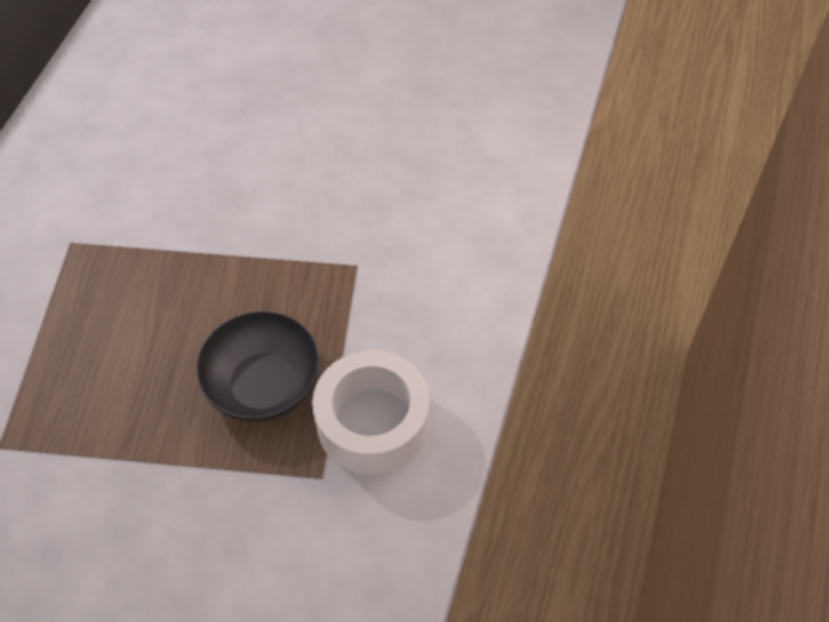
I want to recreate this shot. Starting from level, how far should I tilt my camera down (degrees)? 57 deg
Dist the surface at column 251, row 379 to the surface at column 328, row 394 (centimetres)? 10.5cm
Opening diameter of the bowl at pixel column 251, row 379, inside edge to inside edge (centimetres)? 12.0cm
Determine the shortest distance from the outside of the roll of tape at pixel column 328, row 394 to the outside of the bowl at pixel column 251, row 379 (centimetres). 0.7cm
